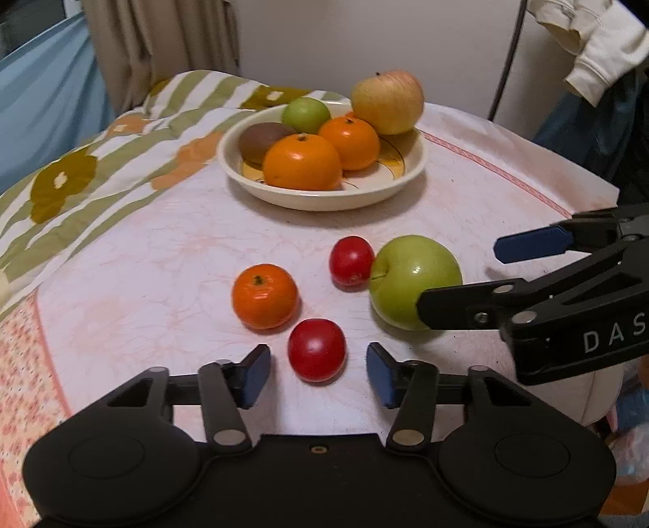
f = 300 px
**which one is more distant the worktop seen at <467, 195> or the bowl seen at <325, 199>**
The worktop is the farther one.

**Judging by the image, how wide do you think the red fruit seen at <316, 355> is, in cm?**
About 3.1 centimetres, judging by the image.

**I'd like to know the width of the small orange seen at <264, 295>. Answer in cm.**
It's about 3.9 centimetres across.

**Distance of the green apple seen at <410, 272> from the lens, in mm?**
About 149 millimetres.

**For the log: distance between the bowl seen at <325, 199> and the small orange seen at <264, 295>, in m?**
About 0.084 metres apart.

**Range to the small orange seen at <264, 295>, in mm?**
Estimated at 161 millimetres.

